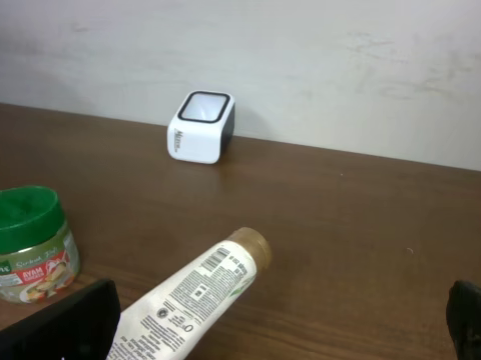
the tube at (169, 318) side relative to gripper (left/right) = left
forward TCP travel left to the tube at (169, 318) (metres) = 0.10
